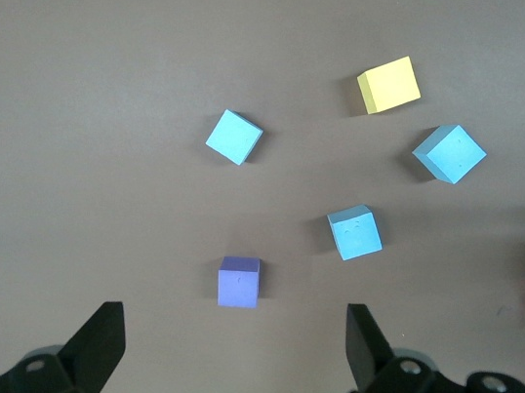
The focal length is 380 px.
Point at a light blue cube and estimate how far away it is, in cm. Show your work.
Location: (449, 153)
Edges: (430, 171), (469, 134)
Size in pixels = √((469 − 430)² + (171 − 134)²) = 54 px
Physical size ≈ 7.3 cm
Depth = focal length × physical size ÷ size in pixels = 380 × 7.3 ÷ 54 = 51.4 cm
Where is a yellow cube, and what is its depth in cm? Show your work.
Location: (388, 86)
Edges: (362, 94), (414, 77)
Size in pixels = √((414 − 362)² + (94 − 77)²) = 55 px
Physical size ≈ 7.3 cm
Depth = focal length × physical size ÷ size in pixels = 380 × 7.3 ÷ 55 = 50.4 cm
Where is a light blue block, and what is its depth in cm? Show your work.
Location: (354, 227)
Edges: (348, 209), (362, 255)
Size in pixels = √((362 − 348)² + (255 − 209)²) = 48 px
Physical size ≈ 7.2 cm
Depth = focal length × physical size ÷ size in pixels = 380 × 7.2 ÷ 48 = 57.0 cm
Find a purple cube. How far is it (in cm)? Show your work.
Location: (239, 271)
Edges: (237, 306), (240, 256)
Size in pixels = √((240 − 237)² + (306 − 256)²) = 50 px
Physical size ≈ 8.0 cm
Depth = focal length × physical size ÷ size in pixels = 380 × 8.0 ÷ 50 = 60.8 cm
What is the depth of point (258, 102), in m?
0.599
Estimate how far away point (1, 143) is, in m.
0.635
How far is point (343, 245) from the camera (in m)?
0.562
